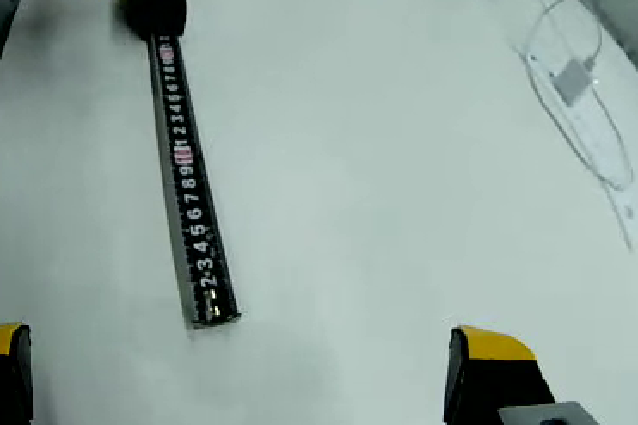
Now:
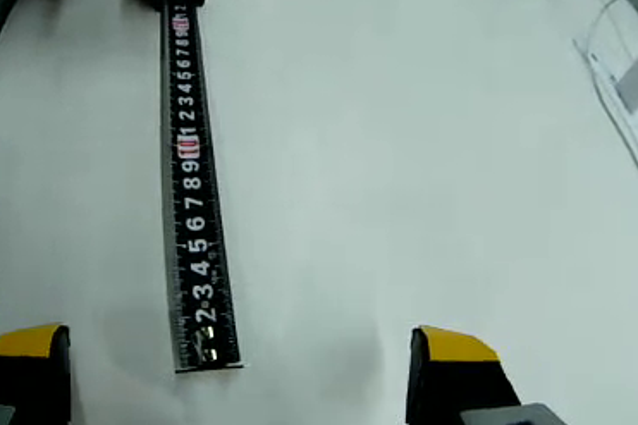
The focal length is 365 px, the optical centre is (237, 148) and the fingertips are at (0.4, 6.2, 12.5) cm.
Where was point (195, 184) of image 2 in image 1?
[191, 184]
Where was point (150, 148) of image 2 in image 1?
[149, 155]
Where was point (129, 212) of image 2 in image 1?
[137, 212]
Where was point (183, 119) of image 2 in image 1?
[176, 133]
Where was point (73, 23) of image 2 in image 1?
[67, 44]
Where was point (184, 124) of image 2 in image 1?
[178, 138]
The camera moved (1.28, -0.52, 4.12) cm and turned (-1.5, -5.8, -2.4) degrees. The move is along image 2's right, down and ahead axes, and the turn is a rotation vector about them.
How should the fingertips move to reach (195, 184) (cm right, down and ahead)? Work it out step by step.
Same point in image 1: (191, 184)
Lens distortion: small
Corrected for the turn = (191, 184) rotated by (1.5, 5.8, 2.4) degrees = (227, 173)
Disparity in x = 227 - 195 = 32 px
Pixels from centre = 227 - 237 = -10 px
Depth = (focal length × move right - pixels from centre × move ahead) / disparity = (365 × 1.28 - (-10) × 4.12) / 32 = (467.2 - (-41.2)) / 32 = 508.4 / 32 = 15.9 cm
Right of the camera = (x - centre x) × depth / focal length = (195 - 237) × 15.9 / 365 = -1.8 cm
Down from the camera = (y - centre y) × depth / focal length = (184 - 148) × 15.9 / 365 = 1.6 cm
Offset = (right, down, depth) - fingertips = (-1.8, 1.6, 15.9) - (0.4, 6.2, 12.5) = (-2.2, -4.6, 3.4) cm
Between the fingers? no
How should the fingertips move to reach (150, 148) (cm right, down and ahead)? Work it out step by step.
Same point in image 1: (149, 155)
Lens distortion: small
Corrected for the turn = (149, 155) rotated by (1.5, 5.8, 2.4) degrees = (187, 143)
Disparity in x = 187 - 150 = 37 px
Pixels from centre = 187 - 237 = -50 px
Depth = (focal length × move right - pixels from centre × move ahead) / disparity = (365 × 1.28 - (-50) × 4.12) / 37 = (467.2 - (-206)) / 37 = 673.2 / 37 = 18.2 cm
Right of the camera = (x - centre x) × depth / focal length = (150 - 237) × 18.2 / 365 = -4.3 cm
Down from the camera = (y - centre y) × depth / focal length = (148 - 148) × 18.2 / 365 = 0.0 cm
Offset = (right, down, depth) - fingertips = (-4.3, 0.0, 18.2) - (0.4, 6.2, 12.5) = (-4.7, -6.2, 5.7) cm
Between the fingers? no
